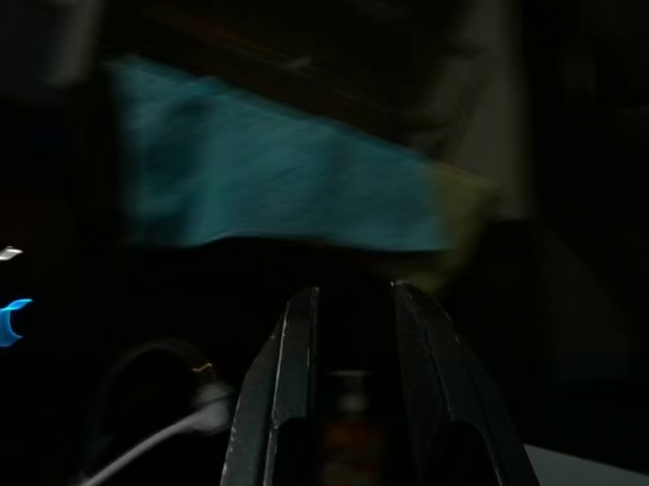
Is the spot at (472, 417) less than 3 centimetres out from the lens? no
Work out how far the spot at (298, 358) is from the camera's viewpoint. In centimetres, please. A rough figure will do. around 8 centimetres
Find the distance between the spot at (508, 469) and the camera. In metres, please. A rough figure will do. around 0.07 metres
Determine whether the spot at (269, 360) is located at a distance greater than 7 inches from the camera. no
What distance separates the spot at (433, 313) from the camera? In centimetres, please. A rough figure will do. around 9 centimetres
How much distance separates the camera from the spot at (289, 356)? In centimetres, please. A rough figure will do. around 8 centimetres
